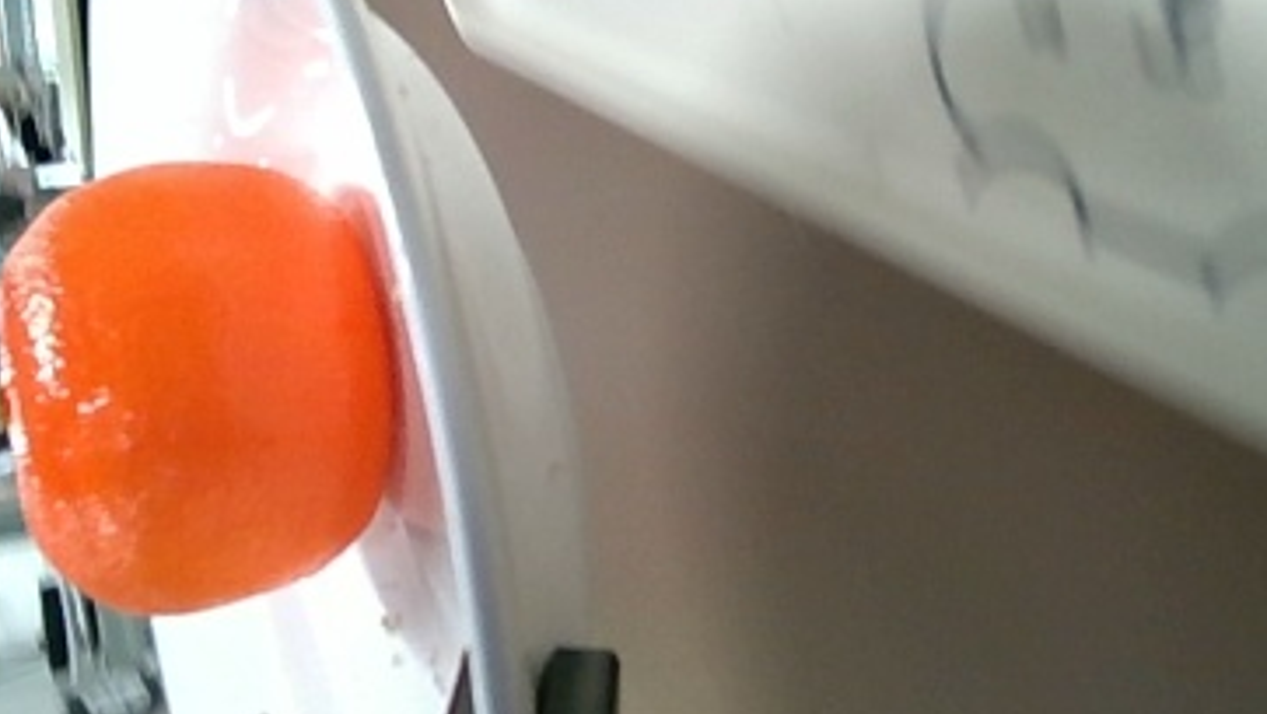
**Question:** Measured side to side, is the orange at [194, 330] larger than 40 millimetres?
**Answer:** Yes.

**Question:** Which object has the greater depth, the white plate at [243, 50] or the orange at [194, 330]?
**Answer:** The white plate.

